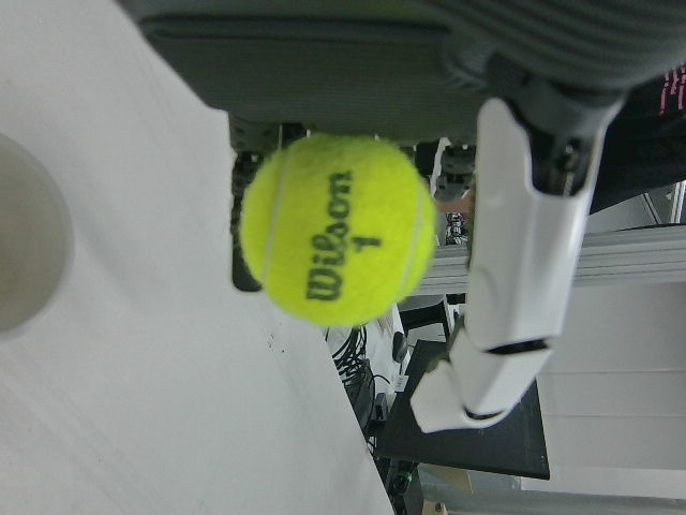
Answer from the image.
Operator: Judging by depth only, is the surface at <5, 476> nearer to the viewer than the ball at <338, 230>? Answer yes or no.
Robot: no
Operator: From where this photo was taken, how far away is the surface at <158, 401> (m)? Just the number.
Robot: 0.415
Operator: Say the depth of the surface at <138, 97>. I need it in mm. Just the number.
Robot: 398
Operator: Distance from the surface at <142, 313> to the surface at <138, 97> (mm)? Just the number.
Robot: 174
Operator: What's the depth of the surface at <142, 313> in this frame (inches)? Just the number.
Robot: 15.7
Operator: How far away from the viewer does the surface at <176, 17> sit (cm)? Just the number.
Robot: 7.6
